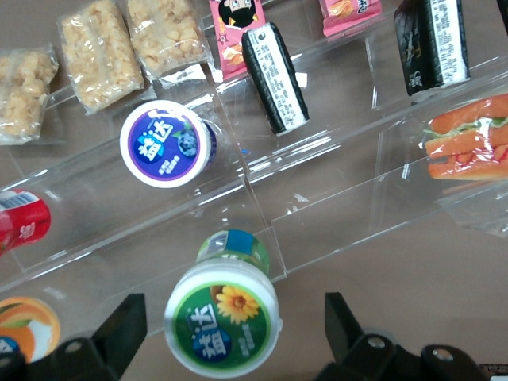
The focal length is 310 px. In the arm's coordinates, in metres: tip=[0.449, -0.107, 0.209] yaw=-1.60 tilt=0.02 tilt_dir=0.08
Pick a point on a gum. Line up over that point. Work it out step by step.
Gum: at (223, 317)
Going straight down, the gripper lands at: (238, 296)
Offset right in the image ≈ -0.006 m
Offset up in the image ≈ -0.002 m
Image right, in the arm's axes = (cos(yaw), sin(yaw)) = (cos(-1.60), sin(-1.60)) = (-0.029, -1.000)
Image up, in the arm's axes = (-sin(yaw), cos(yaw)) = (1.000, -0.029)
Move = offset right · image right + offset up · image up = -0.006 · (-0.029, -1.000) + (-0.002) · (1.000, -0.029) = (-0.002, 0.006) m
New position = tip + move = (0.449, -0.107) + (-0.002, 0.006) = (0.447, -0.101) m
Length of the move = √((-0.002)² + 0.006²) = 0.006 m
Lined up before the move (within 0.02 m)? 0.006 < 0.02, so yes
